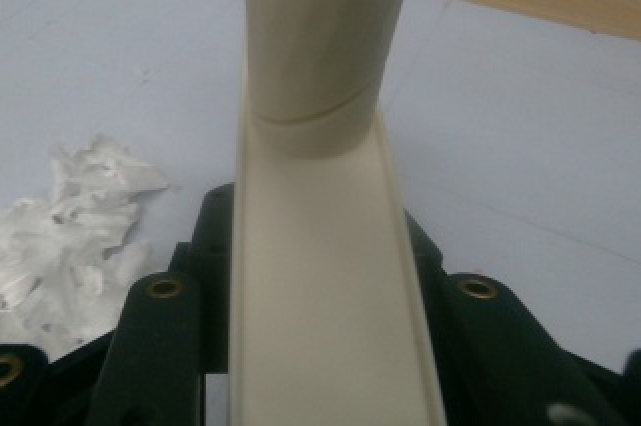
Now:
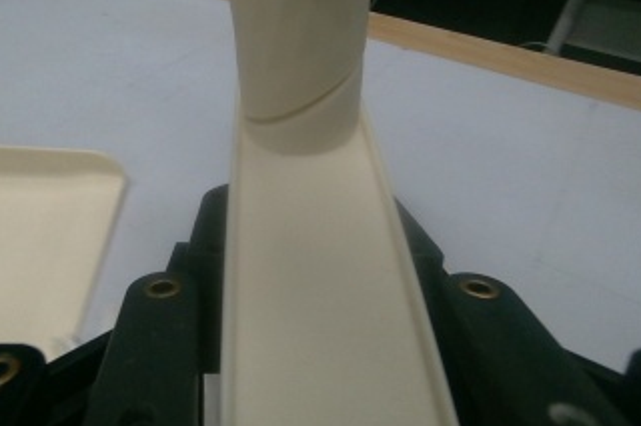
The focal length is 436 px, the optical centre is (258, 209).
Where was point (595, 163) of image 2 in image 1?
[432, 62]
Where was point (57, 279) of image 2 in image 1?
out of view
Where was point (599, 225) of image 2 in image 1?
[419, 121]
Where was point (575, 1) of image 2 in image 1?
out of view
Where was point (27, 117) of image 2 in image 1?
out of view
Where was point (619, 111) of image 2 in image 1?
[469, 9]
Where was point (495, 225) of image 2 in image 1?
hidden
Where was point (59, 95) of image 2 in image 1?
out of view
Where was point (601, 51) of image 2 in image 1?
out of view
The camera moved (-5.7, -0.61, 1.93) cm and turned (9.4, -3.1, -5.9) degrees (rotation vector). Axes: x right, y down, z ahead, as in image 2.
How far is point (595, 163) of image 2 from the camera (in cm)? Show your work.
Same point in image 1: (432, 62)
Lens distortion: small
Without the rotation = (432, 62) rotated by (-9.4, 3.1, 5.9) degrees = (463, 155)
Disparity in x = 463 - 595 = -132 px
Pixels from centre = 463 - 258 = 205 px
Depth = (focal length * move right - pixels from centre * move ahead) / disparity = (436 * (-5.7) - 205 * 1.93) / (-132) = (-2485.2 - 395.65) / (-132) = -2880.85 / (-132) = 21.8 cm
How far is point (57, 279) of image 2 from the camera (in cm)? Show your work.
Same point in image 1: out of view, so can't triangulate
Depth by eye: about 16.8 cm
